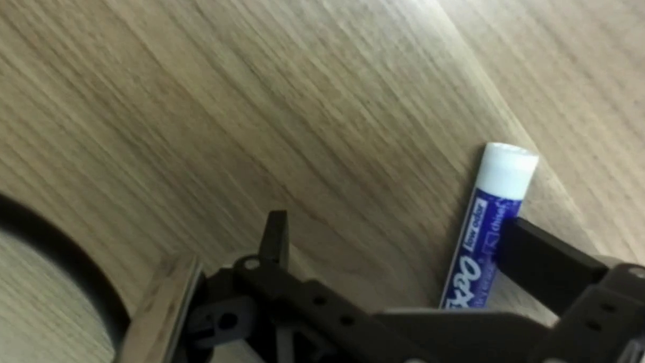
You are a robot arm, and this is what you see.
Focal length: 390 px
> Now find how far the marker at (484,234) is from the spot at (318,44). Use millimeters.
Just about 99 mm.
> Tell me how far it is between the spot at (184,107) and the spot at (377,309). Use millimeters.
About 126 mm.
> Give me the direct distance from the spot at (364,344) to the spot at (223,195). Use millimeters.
115 mm
